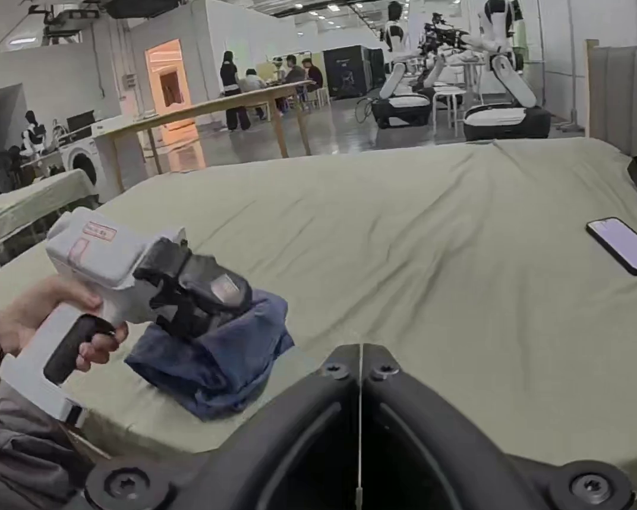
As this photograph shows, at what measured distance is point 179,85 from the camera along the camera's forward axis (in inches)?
266.47

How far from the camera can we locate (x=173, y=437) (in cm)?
31.1

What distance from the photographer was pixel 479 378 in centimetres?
30.7

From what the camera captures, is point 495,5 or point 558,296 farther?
point 495,5

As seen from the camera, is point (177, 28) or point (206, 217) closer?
point (206, 217)

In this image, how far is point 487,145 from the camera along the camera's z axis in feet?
3.406

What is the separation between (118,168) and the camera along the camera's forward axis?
2.571 meters

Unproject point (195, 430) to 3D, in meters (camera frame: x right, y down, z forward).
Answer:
(-0.132, 0.187, 0.318)

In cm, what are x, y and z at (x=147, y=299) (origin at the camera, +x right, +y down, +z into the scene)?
(-16.1, 4.6, 29.3)

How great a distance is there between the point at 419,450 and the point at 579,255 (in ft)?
1.681

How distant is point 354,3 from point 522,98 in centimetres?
660.5

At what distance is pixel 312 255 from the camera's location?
59.7cm

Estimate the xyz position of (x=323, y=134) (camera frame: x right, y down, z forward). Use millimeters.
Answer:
(46, -1578, 4248)

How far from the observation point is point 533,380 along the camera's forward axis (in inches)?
11.10

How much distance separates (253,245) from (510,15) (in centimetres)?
245.7

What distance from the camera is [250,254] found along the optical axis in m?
0.645

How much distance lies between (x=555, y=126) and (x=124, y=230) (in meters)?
3.653

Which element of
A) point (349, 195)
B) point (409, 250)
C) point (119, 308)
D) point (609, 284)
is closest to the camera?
point (119, 308)

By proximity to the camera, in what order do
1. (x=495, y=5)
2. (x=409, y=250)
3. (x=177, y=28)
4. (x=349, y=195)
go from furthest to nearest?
(x=177, y=28)
(x=495, y=5)
(x=349, y=195)
(x=409, y=250)

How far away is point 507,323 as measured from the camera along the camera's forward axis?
0.359m

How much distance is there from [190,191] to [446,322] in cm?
104.2

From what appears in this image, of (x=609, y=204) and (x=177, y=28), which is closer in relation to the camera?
(x=609, y=204)

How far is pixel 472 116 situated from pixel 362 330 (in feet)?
8.127
